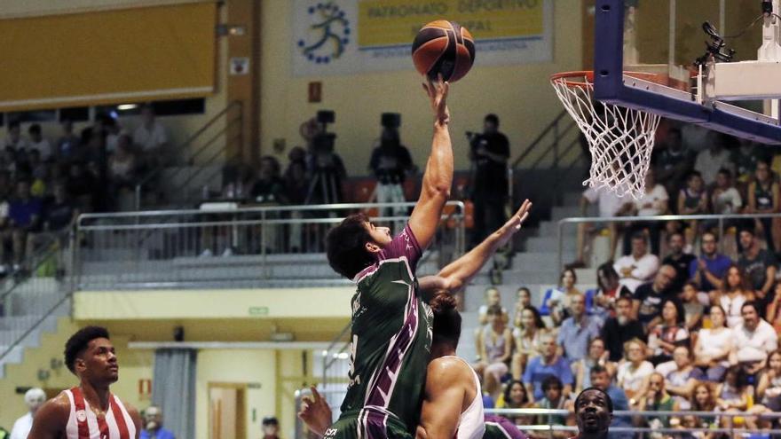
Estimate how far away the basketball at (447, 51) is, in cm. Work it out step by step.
Edge pixels: (411, 51), (475, 51)
Physical span ≈ 27.4 cm
Span in the image = 475 − 411 = 64 px
Focal length ≈ 1420 px
Distance = focal length × physical span ÷ span in the image = 1420 × 27.4 ÷ 64 = 607.9 cm
